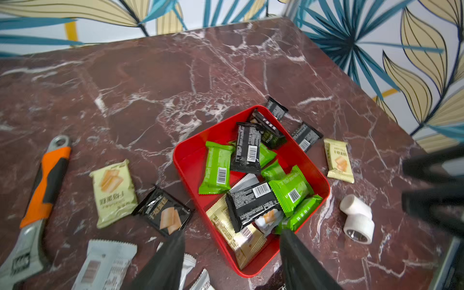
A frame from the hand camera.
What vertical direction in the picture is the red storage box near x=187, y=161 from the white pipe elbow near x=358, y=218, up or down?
up
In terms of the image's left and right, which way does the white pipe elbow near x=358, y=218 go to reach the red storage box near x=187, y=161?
left
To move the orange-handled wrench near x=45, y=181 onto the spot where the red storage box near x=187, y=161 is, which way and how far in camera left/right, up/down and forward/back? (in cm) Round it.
17 to the right, 2 up, 6 forward
